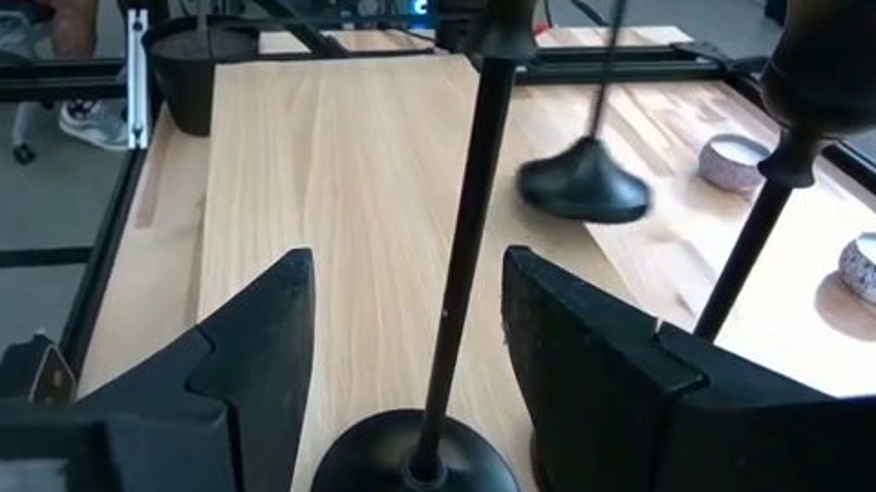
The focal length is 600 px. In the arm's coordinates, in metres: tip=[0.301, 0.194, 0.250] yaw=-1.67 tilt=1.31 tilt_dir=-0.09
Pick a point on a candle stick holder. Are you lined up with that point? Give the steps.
Candle stick holder: pixel (869, 6)
Going straight down, the gripper lands: below the picture
Offset right in the picture ≈ 0.081 m
Offset up in the picture ≈ 0.026 m
Picture right, in the arm's axes = (cos(yaw), sin(yaw)) = (cos(-1.67), sin(-1.67)) = (-0.099, -0.995)
Picture up, in the arm's axes = (-sin(yaw), cos(yaw)) = (0.995, -0.099)
Move = offset right · picture right + offset up · picture up = 0.081 · (-0.099, -0.995) + 0.026 · (0.995, -0.099) = (0.018, -0.083) m
New position = tip + move = (0.301, 0.194) + (0.018, -0.083) = (0.319, 0.111) m
Distance to move = √(0.018² + (-0.083)²) = 0.085 m
Lined up (within 0.02 m)? 0.085 ≥ 0.02, so no
